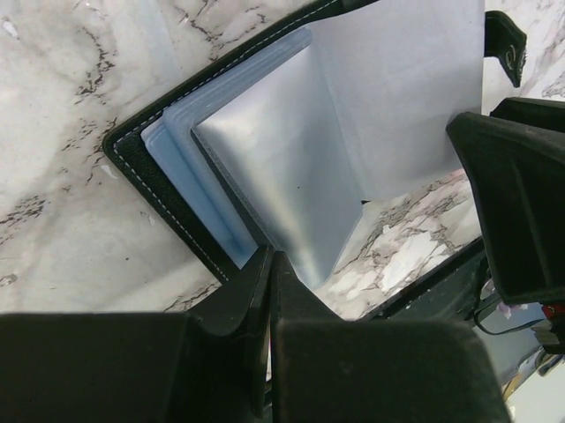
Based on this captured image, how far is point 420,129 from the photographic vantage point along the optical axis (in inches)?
6.23

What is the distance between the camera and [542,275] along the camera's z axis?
12.1 centimetres

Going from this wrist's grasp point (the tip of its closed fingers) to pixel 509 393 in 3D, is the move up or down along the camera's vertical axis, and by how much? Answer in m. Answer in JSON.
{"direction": "down", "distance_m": 0.343}

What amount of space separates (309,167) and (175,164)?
0.177 ft

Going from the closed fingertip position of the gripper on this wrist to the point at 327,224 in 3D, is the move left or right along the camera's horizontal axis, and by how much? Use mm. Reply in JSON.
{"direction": "right", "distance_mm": 26}

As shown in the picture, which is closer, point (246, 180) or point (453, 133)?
point (246, 180)

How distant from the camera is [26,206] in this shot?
11.1cm

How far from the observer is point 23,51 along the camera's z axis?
0.094 metres

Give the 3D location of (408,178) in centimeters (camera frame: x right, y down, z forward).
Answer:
(6.3, -1.9, 17.5)

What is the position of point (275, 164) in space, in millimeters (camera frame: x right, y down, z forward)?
(-3, -20, 132)

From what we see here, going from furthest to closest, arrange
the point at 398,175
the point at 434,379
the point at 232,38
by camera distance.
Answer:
the point at 398,175 > the point at 232,38 > the point at 434,379

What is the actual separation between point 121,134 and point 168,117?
0.016 meters

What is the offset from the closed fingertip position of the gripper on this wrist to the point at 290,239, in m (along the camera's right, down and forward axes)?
(0.009, -0.009, 0.002)

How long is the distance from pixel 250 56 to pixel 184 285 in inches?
4.00

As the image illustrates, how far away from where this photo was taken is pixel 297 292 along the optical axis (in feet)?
0.310

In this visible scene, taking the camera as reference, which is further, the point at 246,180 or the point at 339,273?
the point at 339,273

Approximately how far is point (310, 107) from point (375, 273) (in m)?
0.145

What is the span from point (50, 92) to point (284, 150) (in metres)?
0.077

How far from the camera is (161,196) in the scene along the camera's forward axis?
0.412ft

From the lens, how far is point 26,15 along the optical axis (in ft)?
0.300

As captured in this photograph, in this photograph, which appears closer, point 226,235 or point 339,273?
point 226,235

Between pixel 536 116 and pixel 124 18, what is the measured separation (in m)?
0.160

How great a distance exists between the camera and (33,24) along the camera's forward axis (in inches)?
3.66

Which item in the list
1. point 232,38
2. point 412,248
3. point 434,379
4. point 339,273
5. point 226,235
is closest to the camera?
point 434,379

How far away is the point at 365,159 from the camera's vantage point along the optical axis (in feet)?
0.540

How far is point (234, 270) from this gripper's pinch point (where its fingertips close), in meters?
0.020

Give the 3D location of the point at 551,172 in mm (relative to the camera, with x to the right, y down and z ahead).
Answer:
(88, -14, 113)
